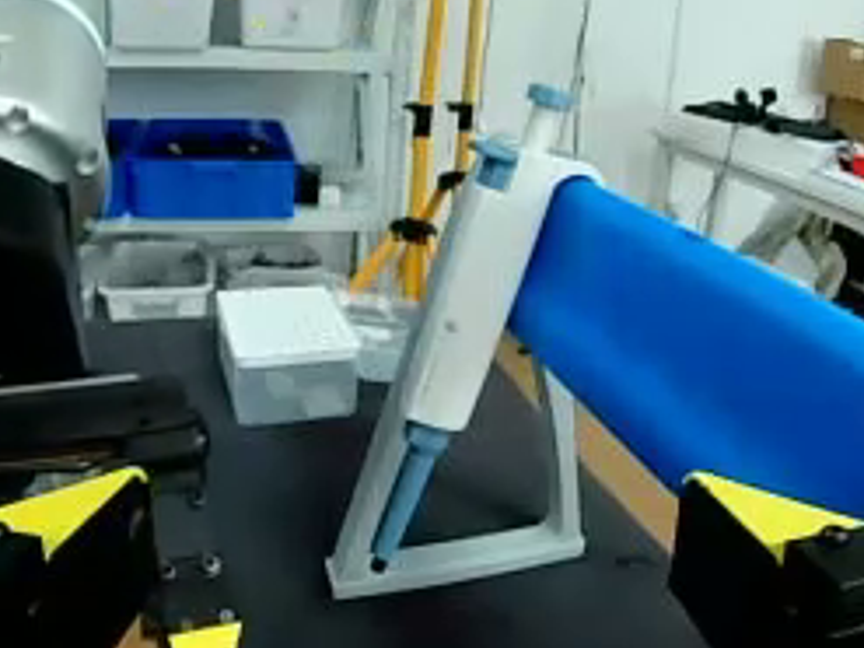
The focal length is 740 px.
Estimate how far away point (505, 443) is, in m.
0.572
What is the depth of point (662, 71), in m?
2.751
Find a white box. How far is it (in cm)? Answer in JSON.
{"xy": [285, 334], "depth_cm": 59.4}
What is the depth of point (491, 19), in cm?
244.7
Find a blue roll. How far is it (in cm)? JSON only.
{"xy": [704, 359], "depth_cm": 19.7}
